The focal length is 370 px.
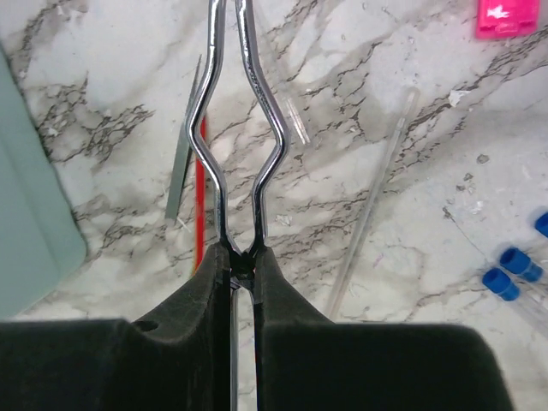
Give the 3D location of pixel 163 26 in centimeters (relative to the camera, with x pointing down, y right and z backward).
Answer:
(-11.4, -7.1, -23.5)

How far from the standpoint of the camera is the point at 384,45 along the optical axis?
20.5 centimetres

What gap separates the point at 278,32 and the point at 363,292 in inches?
6.76

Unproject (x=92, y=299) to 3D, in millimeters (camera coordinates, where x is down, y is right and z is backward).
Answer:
(82, -159, -316)

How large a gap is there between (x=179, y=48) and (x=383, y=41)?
4.91 inches

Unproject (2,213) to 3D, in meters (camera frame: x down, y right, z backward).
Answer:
(0.005, -0.174, -0.230)

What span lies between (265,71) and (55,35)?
159 millimetres

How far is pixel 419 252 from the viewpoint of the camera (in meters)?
0.231

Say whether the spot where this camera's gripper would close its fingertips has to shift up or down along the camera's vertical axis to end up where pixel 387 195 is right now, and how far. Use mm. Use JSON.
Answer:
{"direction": "up", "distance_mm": 26}

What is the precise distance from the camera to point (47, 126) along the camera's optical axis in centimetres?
27.9

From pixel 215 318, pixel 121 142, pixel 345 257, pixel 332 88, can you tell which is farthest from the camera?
pixel 121 142

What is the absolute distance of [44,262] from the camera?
0.251 metres

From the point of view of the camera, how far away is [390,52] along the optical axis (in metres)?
0.206

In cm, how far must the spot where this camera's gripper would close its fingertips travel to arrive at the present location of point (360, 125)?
11.6

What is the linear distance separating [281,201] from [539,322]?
0.171 meters

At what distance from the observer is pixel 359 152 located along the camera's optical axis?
22.5 cm

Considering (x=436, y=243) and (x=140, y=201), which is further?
(x=140, y=201)

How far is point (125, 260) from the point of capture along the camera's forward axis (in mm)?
295

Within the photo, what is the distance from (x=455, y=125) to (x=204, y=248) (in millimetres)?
181

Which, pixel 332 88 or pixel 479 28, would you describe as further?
pixel 332 88

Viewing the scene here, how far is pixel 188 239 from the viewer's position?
27.3 cm

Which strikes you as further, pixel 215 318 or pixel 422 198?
pixel 422 198

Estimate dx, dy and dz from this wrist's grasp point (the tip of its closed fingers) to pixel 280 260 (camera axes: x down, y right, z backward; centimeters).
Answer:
(1.8, 1.6, -10.9)

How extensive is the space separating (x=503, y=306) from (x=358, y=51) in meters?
0.174

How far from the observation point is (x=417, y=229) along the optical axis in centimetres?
22.8

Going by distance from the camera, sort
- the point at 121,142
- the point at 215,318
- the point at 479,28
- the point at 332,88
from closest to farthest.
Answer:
1. the point at 215,318
2. the point at 479,28
3. the point at 332,88
4. the point at 121,142

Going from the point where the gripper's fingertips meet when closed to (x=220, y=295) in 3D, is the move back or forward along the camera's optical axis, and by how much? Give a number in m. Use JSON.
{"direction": "back", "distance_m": 0.054}
